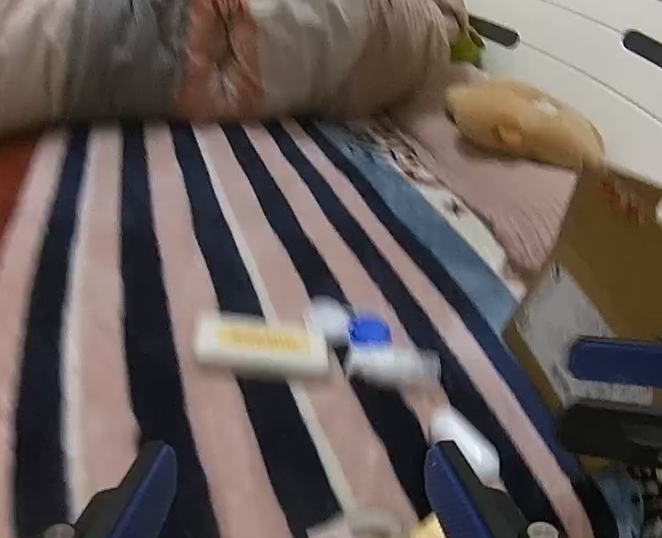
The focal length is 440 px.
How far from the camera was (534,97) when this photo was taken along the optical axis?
2.265 feet

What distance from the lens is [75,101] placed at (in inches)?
17.14

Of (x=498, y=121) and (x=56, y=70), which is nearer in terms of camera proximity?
(x=56, y=70)

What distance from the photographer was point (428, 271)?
409 mm

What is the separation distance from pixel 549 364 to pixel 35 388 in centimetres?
35.8

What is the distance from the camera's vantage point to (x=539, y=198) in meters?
0.48

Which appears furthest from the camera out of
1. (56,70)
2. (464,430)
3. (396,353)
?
(56,70)

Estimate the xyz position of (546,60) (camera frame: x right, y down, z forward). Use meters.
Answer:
(0.510, -0.509, 0.853)

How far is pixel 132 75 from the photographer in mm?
453

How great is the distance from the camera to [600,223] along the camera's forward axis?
25.2 centimetres

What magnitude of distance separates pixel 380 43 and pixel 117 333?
54.3 cm

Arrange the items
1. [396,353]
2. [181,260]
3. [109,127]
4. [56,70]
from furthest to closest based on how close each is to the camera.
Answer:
1. [109,127]
2. [56,70]
3. [181,260]
4. [396,353]

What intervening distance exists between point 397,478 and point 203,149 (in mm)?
436

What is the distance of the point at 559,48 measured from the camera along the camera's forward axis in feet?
2.69

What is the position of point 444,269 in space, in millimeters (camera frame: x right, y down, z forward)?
(113, -1, 420)

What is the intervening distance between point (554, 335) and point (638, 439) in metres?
0.22

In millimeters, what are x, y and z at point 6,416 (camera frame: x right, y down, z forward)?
(-176, 74, 176)

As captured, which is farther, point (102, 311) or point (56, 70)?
point (56, 70)

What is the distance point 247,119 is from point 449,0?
0.43 meters

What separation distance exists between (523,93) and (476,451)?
699 mm

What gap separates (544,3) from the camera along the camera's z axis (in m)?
0.84

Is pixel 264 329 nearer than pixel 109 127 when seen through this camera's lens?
Yes

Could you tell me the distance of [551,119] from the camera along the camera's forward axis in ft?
1.84
